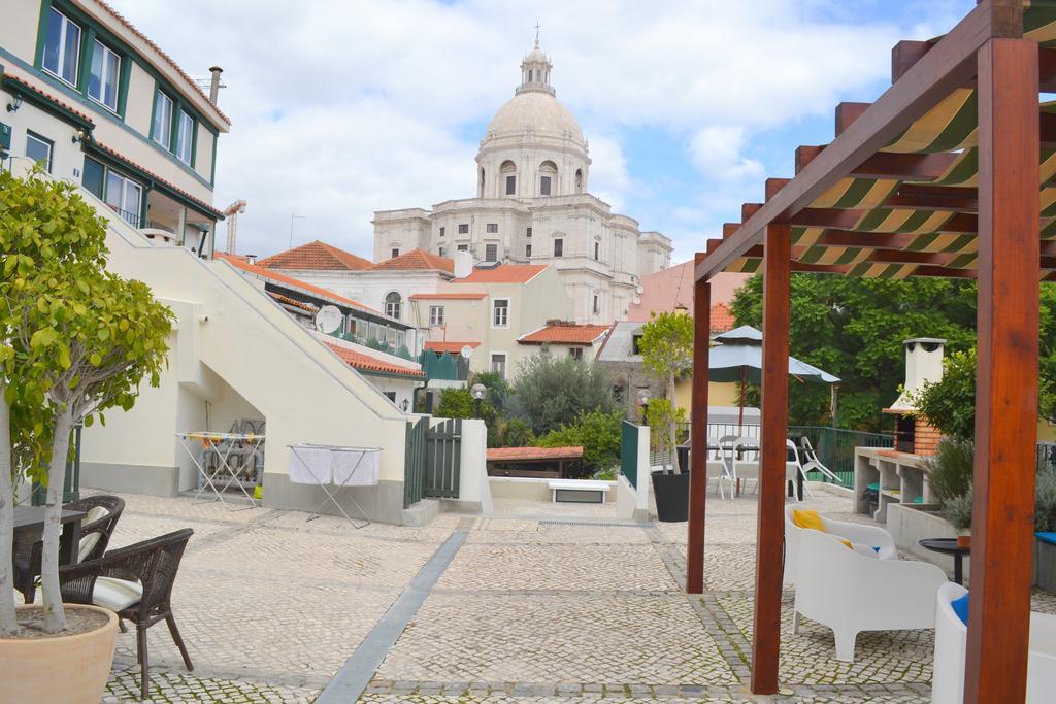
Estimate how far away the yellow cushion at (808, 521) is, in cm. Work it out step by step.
Edge pixels: (791, 516), (823, 522)
Physical span ≈ 24.8 cm
Span in pixels = √((823 − 791)² + (522 − 516)²) = 33 px
Focal length ≈ 870 px
Distance from the camera = focal length × physical span ÷ span in pixels = 870 × 24.8 ÷ 33 = 653.8 cm
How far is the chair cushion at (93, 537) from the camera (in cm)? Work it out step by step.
Edge pixels: (100, 506), (77, 561)
Physical span ≈ 38.2 cm
Span in pixels = √((100 − 77)² + (561 − 506)²) = 60 px
Distance from the camera = focal length × physical span ÷ span in pixels = 870 × 38.2 ÷ 60 = 553.9 cm
